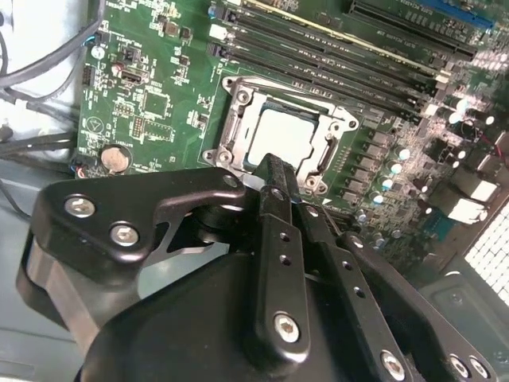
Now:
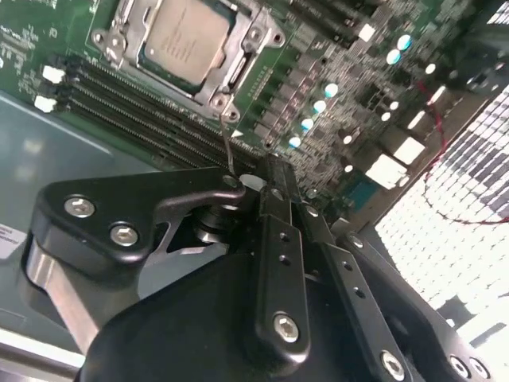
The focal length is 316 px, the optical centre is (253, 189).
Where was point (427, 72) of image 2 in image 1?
[487, 123]
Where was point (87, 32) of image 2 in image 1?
[199, 152]
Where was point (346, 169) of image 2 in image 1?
[426, 212]
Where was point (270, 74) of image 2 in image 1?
[348, 151]
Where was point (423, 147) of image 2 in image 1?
[495, 186]
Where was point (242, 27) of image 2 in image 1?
[324, 124]
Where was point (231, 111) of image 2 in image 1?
[320, 186]
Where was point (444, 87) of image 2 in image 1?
[504, 132]
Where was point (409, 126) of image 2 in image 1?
[478, 168]
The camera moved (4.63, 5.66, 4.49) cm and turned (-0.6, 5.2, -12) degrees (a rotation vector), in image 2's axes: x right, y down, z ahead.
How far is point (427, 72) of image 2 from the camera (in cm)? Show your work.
In image 1: (487, 123)
Lens distortion: small
Without the rotation = (487, 123) rotated by (0.6, -5.2, 12) degrees = (454, 168)
Shift in y = 168 - 72 = 96 px
Pixels from centre = 168 - 189 = -21 px
Depth = (focal length * move down - pixels from centre * move ahead) / shift = (316 * 5.66 - (-21) * 4.49) / 96 = (1788.56 - (-94.29)) / 96 = 1882.85 / 96 = 19.6 cm
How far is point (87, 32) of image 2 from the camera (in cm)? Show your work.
In image 1: (199, 152)
Lens distortion: small
Without the rotation = (199, 152) rotated by (0.6, -5.2, 12) degrees = (179, 134)
Shift in y = 134 - 32 = 102 px
Pixels from centre = 134 - 189 = -55 px
Depth = (focal length * move down - pixels from centre * move ahead) / shift = (316 * 5.66 - (-55) * 4.49) / 102 = (1788.56 - (-246.95)) / 102 = 2035.51 / 102 = 20.0 cm
